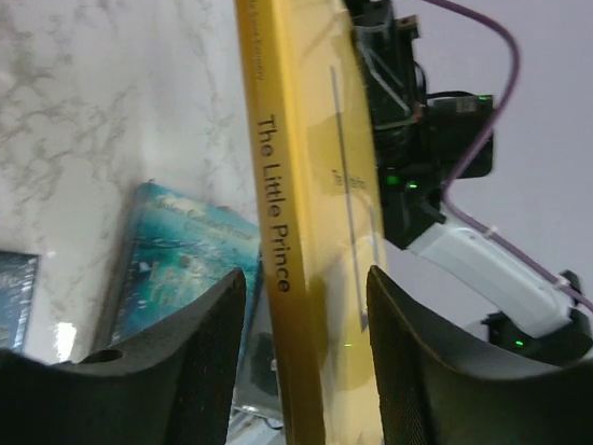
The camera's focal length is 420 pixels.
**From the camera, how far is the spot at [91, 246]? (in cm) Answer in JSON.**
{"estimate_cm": 39.0}

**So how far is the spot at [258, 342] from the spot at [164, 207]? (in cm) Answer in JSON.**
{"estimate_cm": 21.7}

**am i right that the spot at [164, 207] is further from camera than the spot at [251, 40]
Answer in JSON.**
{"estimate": true}

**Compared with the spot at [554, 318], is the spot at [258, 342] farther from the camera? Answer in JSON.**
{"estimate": true}

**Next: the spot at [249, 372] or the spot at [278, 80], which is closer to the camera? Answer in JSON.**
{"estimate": "spot at [278, 80]"}

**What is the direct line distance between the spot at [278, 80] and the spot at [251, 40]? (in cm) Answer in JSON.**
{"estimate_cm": 1.4}

